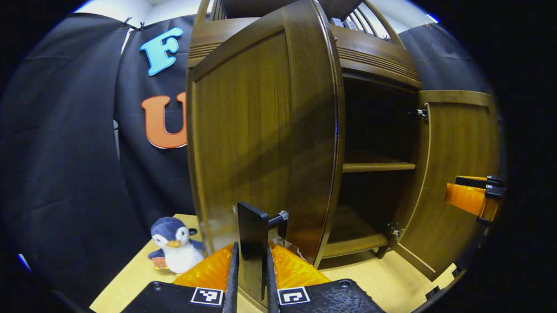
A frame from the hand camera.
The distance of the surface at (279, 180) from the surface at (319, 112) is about 7.5 cm.
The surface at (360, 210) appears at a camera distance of 62.0 cm.
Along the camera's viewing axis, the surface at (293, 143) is 13.9 cm out.
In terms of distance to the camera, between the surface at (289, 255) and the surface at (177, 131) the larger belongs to the surface at (177, 131).
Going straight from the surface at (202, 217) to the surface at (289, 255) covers 25.8 cm.
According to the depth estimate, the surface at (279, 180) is 15.4 cm from the camera.
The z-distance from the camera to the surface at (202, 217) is 30.4 cm.
